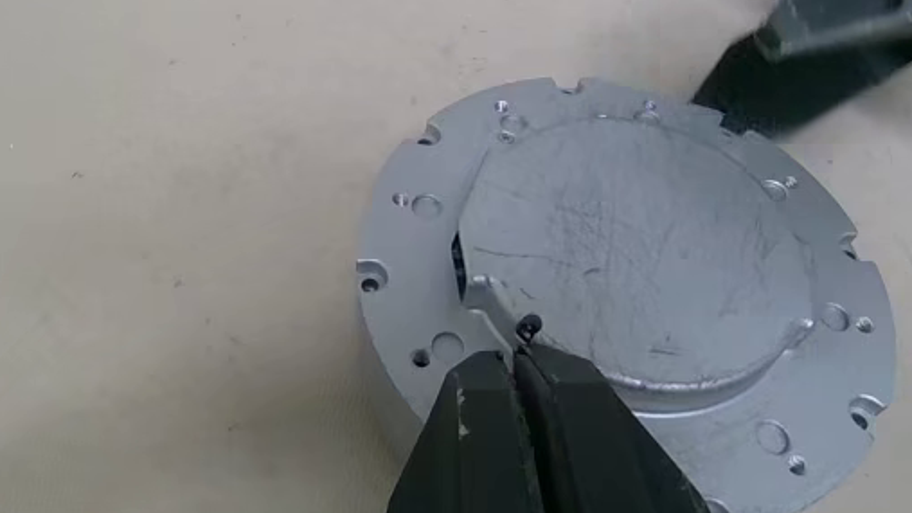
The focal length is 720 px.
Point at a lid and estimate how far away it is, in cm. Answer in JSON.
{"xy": [648, 254], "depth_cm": 11.6}
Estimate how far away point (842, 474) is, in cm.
10.5
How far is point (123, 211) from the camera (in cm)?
14.2
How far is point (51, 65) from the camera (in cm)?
15.8
